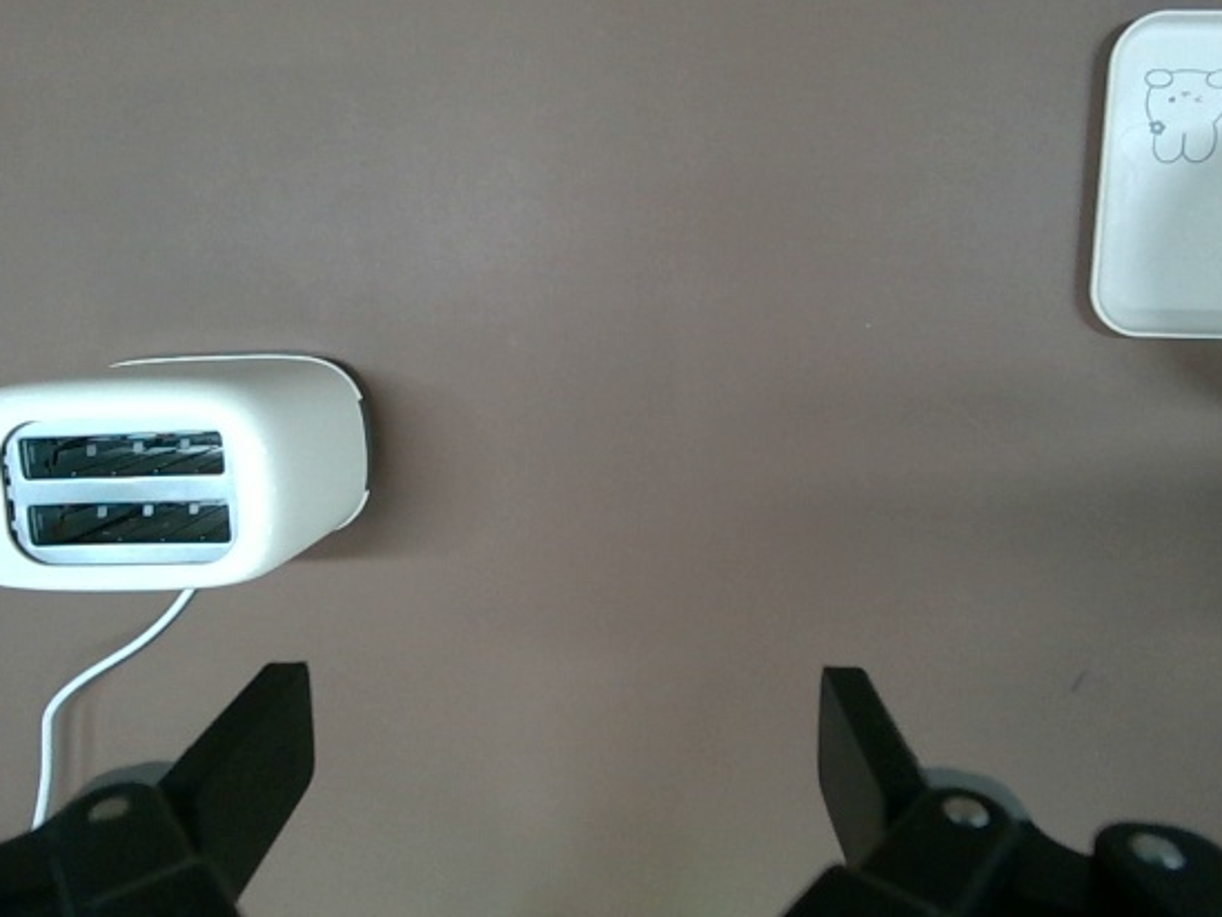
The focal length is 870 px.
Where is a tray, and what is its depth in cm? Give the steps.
Location: (1216, 185)
Opposite edges: (1206, 12), (1206, 339)
Apparent size = 339 - 12 = 327 px
Actual size: about 22.3 cm
Distance from the camera = focal length * actual size / apparent size = 870 * 22.3 / 327 = 59.3 cm
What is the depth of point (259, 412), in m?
0.509
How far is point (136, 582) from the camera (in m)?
0.527
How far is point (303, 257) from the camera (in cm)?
64.9
